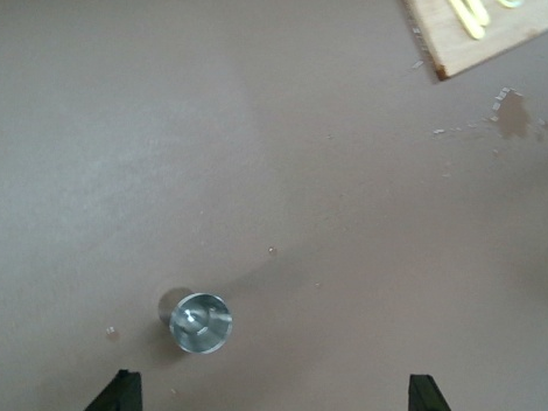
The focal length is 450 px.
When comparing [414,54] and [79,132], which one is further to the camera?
[414,54]

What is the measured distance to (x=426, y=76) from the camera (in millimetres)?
612

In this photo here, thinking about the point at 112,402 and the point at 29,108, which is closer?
the point at 112,402

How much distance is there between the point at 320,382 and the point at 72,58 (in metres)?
0.43

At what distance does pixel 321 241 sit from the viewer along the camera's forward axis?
536mm

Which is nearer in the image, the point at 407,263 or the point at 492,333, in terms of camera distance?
the point at 407,263

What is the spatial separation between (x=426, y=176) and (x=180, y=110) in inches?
12.96

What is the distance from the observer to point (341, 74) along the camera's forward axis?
565 millimetres

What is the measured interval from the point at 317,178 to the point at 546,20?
1.584ft

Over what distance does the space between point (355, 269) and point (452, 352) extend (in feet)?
0.62

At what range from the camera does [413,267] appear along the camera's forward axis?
0.58 meters

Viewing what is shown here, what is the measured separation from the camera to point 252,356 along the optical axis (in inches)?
19.46

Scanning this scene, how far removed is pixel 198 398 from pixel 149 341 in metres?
0.08

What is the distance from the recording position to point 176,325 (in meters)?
0.36

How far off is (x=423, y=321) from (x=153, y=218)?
363mm

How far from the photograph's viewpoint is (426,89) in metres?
0.61

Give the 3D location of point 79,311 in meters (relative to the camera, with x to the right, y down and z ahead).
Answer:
(-0.184, 0.101, 0.441)

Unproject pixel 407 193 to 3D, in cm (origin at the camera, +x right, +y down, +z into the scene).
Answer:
(17.6, -1.6, 58.4)

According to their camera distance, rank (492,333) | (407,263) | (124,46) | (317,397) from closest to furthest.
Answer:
1. (124,46)
2. (317,397)
3. (407,263)
4. (492,333)

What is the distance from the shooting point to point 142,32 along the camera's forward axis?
1.592ft

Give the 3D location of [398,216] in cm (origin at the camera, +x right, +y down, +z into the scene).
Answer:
(16.1, 1.4, 57.6)

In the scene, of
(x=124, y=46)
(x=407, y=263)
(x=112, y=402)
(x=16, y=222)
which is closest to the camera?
(x=112, y=402)

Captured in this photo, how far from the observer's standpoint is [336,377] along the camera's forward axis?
20.73 inches
